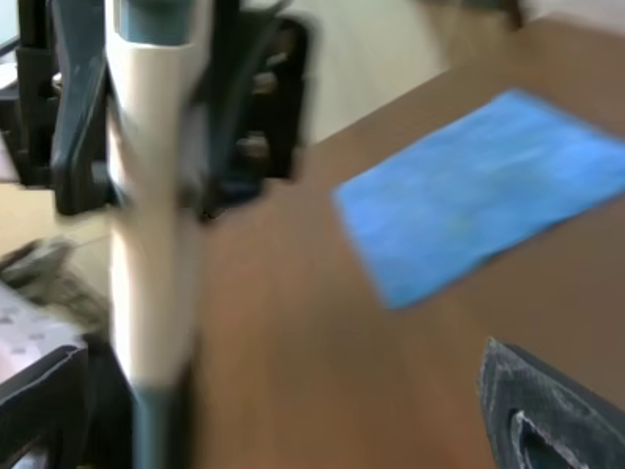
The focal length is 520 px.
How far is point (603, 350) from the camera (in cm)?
39.9
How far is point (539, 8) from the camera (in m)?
0.943
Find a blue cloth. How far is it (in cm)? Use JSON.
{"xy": [515, 167], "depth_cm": 63.3}
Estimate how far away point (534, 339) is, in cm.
43.7
